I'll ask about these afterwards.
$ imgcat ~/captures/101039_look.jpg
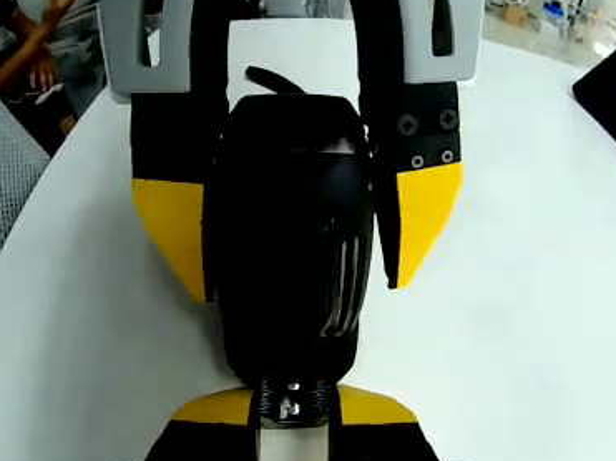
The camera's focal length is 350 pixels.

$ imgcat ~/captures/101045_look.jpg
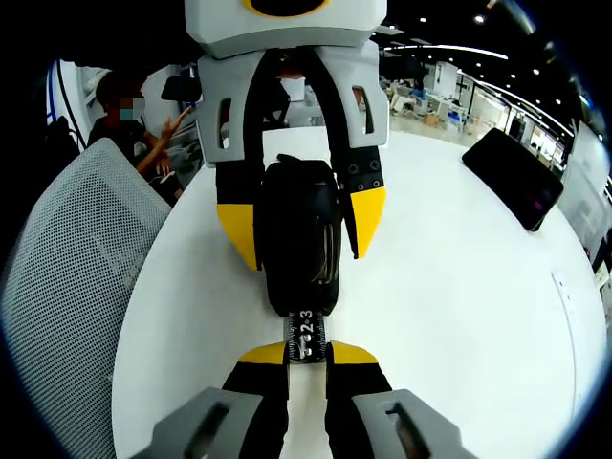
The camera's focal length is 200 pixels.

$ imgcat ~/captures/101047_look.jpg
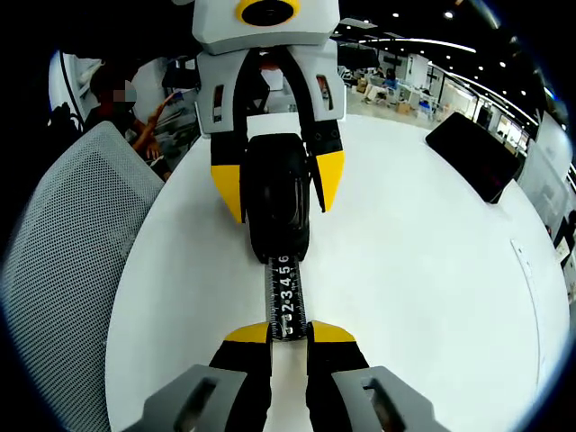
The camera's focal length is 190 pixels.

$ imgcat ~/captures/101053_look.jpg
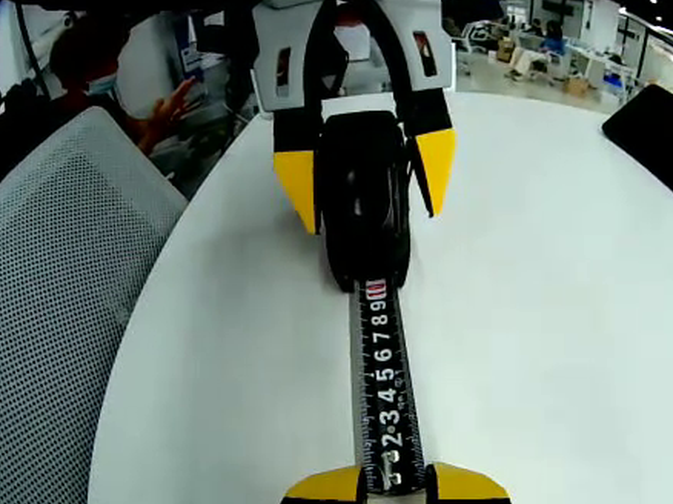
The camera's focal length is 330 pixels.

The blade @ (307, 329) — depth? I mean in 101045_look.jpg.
12.2 cm
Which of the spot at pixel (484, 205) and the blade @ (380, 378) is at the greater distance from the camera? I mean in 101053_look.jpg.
the spot at pixel (484, 205)
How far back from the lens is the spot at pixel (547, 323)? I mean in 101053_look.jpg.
14.5 cm
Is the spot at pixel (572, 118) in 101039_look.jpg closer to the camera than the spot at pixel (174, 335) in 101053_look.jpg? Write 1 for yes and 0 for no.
0
